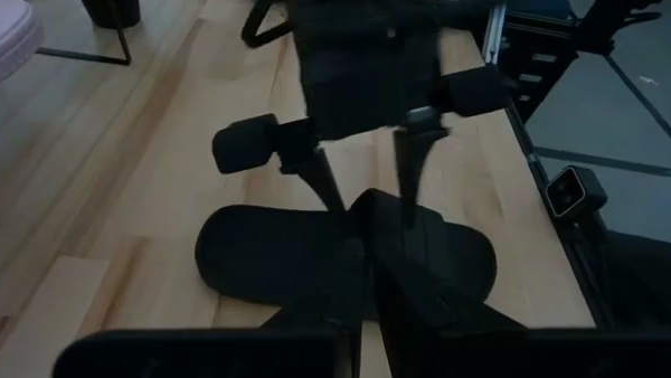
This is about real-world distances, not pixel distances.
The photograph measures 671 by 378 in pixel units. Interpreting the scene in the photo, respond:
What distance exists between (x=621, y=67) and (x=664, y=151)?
109.3cm

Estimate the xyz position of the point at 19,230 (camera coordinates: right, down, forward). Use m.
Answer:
(-0.274, 0.036, 0.309)

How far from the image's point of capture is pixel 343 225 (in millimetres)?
330

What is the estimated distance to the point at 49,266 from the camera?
0.29 metres

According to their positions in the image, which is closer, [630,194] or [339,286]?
[339,286]

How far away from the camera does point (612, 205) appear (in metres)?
1.90

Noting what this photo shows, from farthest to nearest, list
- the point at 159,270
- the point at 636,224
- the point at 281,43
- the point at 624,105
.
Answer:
the point at 624,105, the point at 636,224, the point at 281,43, the point at 159,270

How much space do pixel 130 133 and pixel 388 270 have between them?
1.327 ft

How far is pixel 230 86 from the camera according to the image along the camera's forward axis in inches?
18.97

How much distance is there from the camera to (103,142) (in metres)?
0.39

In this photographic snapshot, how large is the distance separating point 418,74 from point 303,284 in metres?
0.18

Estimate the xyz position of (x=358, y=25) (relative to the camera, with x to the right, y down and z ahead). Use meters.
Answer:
(0.012, -0.085, 0.188)

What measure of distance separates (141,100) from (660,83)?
12.834ft

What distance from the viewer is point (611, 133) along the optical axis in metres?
2.35

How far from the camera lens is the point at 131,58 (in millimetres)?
489

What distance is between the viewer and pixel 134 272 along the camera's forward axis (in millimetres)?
302

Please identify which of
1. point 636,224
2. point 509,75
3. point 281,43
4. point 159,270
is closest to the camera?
point 159,270

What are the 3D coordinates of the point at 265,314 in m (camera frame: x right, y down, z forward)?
(-0.058, 0.104, 0.296)

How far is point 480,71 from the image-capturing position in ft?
0.77

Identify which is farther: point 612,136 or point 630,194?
point 612,136

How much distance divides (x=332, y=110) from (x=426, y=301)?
13.6 cm

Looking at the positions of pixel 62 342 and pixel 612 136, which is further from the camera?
pixel 612 136

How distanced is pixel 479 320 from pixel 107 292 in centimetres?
31.4
